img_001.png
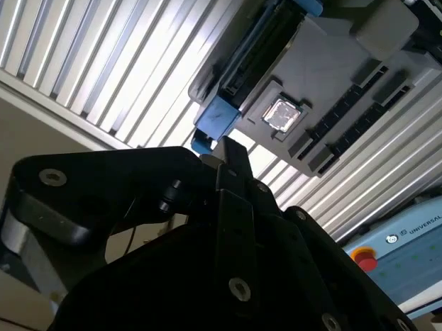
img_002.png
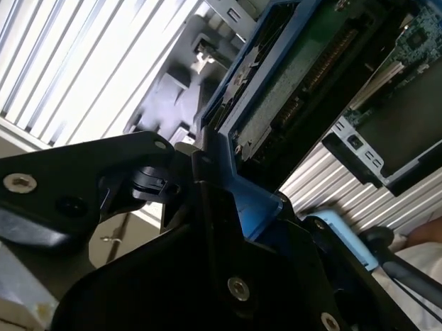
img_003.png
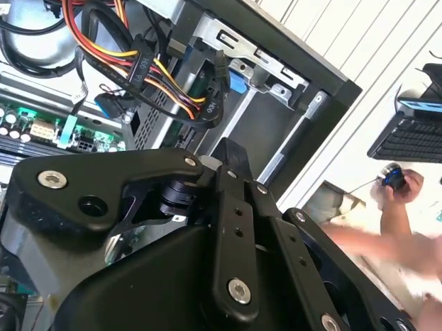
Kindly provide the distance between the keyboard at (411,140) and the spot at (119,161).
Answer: 30.4 inches
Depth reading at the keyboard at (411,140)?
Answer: 26.8 inches
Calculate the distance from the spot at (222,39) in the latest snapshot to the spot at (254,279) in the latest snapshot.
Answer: 4.7 inches
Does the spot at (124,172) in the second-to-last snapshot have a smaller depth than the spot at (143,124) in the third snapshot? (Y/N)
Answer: Y
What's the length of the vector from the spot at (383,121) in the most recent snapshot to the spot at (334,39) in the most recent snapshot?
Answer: 14.6 inches
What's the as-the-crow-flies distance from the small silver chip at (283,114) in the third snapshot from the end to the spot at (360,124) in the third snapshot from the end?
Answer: 3.7 inches
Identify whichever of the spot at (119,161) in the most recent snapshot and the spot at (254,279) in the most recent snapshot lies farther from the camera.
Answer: the spot at (119,161) in the most recent snapshot
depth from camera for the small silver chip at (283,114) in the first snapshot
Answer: 12.9 inches
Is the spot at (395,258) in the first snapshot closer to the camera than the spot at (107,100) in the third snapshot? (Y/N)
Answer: N
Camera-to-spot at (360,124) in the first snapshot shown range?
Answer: 13.1 inches
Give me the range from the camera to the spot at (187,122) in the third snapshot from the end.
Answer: 13.9 inches
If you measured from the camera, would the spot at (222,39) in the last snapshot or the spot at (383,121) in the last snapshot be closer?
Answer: the spot at (222,39) in the last snapshot
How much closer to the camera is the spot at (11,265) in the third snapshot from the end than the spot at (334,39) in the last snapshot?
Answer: 11.3 inches
